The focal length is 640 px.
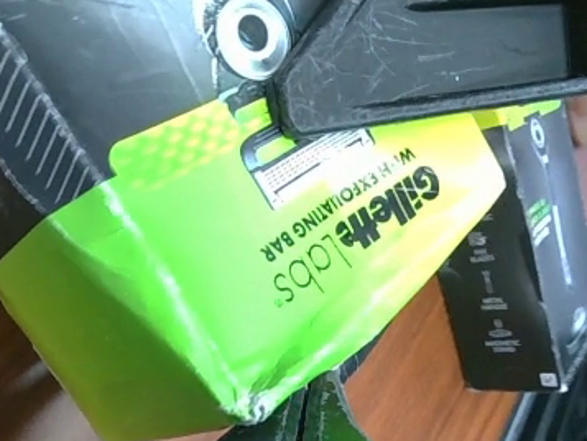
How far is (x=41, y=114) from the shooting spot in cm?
10.2

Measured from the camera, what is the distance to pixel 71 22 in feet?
0.351

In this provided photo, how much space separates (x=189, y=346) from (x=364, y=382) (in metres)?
0.184

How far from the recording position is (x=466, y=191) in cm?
14.6

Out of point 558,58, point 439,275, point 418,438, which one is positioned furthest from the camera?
point 439,275

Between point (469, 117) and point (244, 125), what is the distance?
0.061 meters

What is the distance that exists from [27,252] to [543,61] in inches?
4.46

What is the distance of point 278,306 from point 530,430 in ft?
1.146

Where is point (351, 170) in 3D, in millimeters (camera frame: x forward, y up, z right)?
(130, 10, 12)

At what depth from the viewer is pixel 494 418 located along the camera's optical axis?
366 mm

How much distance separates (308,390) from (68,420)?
0.083 m

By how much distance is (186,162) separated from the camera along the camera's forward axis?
0.366 ft

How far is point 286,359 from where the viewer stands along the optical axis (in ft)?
0.363

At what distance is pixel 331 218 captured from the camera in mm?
125

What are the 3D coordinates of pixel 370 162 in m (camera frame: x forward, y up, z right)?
(0.134, 0.012, 0.016)

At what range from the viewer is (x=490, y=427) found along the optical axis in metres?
0.360

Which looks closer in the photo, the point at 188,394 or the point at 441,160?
the point at 188,394

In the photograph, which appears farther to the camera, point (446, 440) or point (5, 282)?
point (446, 440)

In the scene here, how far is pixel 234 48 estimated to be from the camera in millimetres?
121

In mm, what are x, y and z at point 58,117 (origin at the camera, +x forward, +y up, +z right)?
(103, 16, -36)

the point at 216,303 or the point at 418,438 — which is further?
the point at 418,438

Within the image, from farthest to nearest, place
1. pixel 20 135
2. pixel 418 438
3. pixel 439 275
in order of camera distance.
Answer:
pixel 439 275, pixel 418 438, pixel 20 135
